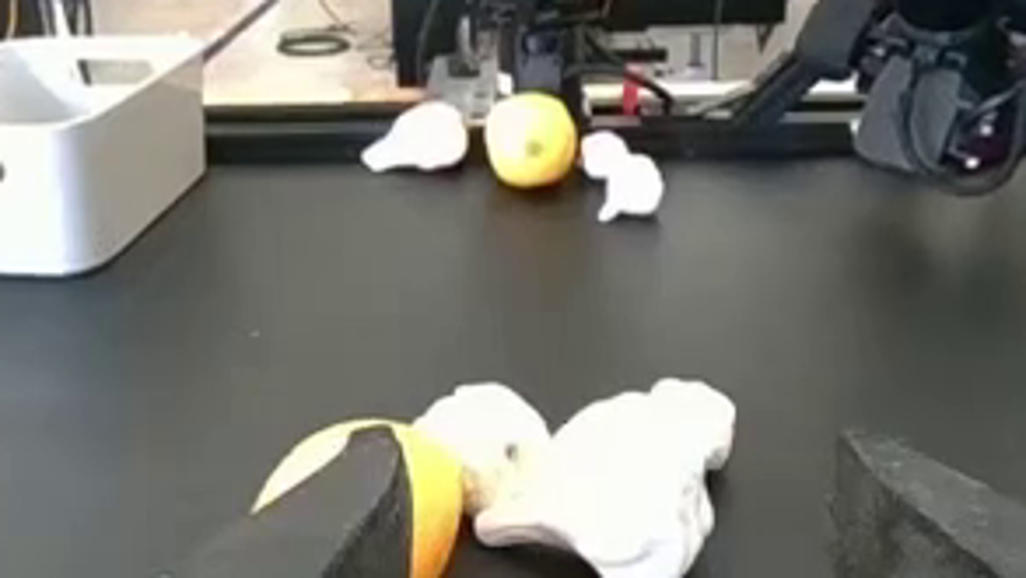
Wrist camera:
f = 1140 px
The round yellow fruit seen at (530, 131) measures 55mm across.
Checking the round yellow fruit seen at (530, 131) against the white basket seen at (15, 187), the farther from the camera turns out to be the round yellow fruit.
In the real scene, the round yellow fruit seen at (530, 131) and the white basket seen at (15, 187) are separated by 286mm, point to point.
